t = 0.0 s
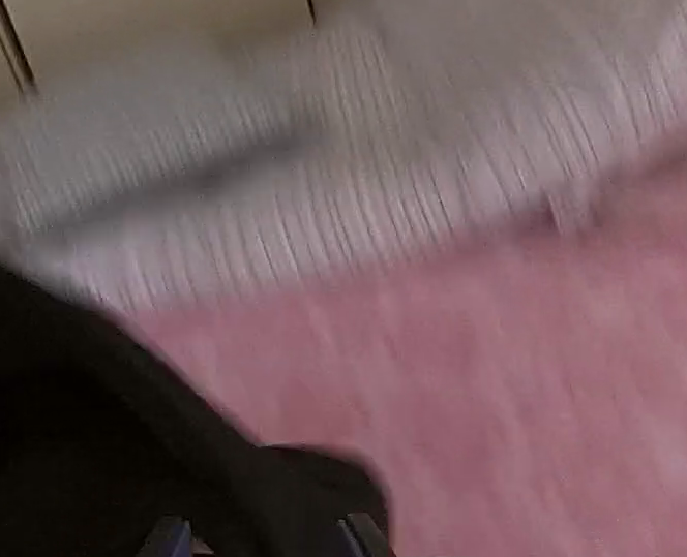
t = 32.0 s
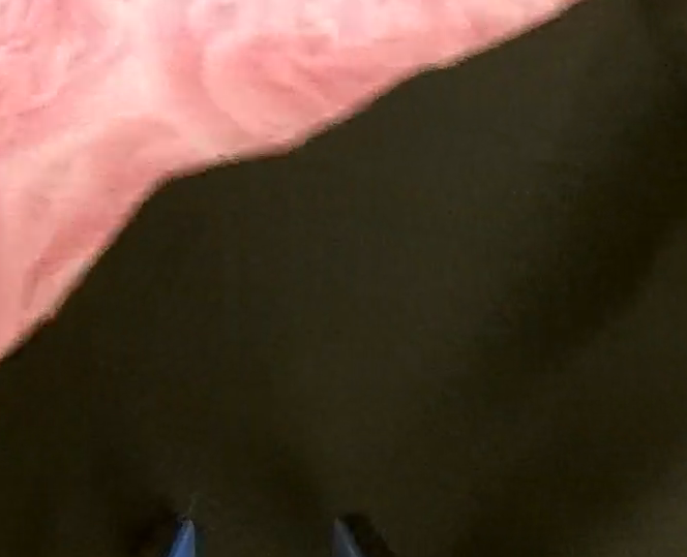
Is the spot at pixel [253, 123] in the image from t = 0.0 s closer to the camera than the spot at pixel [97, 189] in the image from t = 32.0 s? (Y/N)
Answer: N.
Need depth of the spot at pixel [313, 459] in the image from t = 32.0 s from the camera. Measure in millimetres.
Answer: 164 millimeters.
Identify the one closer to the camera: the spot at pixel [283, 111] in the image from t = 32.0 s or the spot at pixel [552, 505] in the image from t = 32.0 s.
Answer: The spot at pixel [552, 505] in the image from t = 32.0 s.
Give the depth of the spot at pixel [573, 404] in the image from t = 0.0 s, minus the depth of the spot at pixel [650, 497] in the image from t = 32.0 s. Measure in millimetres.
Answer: 503 millimeters.
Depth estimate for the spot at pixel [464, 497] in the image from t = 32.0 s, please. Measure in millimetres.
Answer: 157 millimeters.
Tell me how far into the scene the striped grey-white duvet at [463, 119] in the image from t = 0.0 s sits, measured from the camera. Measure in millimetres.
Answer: 836 millimeters.
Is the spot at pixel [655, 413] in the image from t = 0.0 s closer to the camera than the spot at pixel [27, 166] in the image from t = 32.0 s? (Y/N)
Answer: N.
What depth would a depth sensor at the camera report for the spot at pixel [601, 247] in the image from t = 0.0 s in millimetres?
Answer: 821 millimeters.
